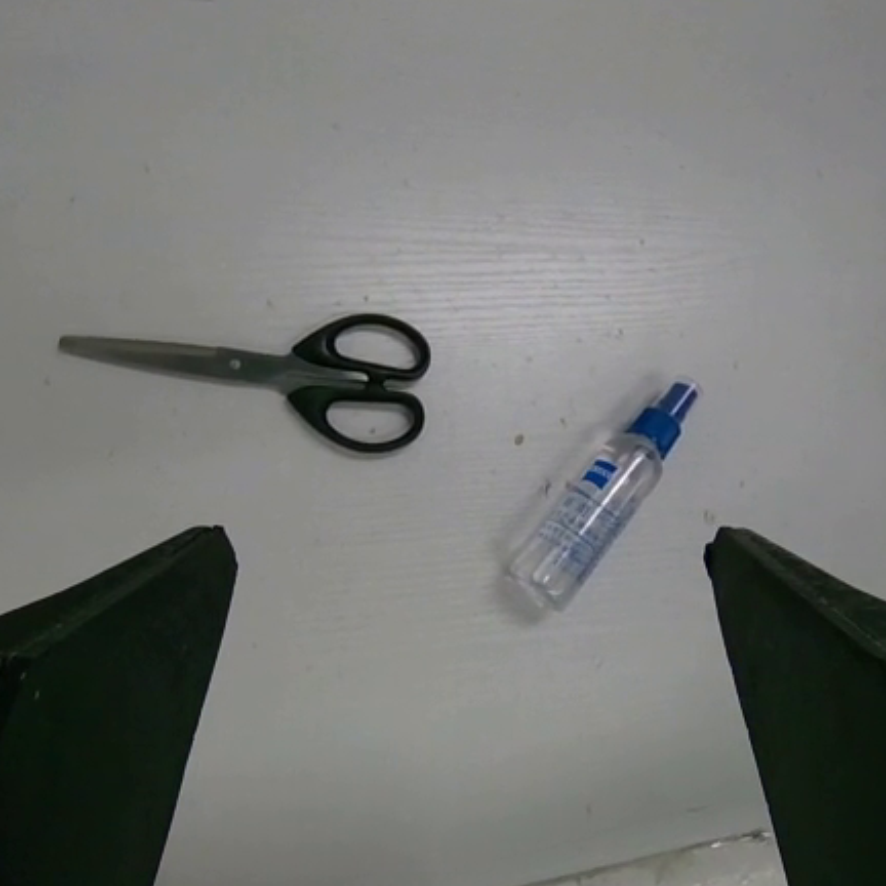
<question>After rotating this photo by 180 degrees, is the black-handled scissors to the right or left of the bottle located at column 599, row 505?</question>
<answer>Right.</answer>
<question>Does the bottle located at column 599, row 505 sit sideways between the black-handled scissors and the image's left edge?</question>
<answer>No.</answer>
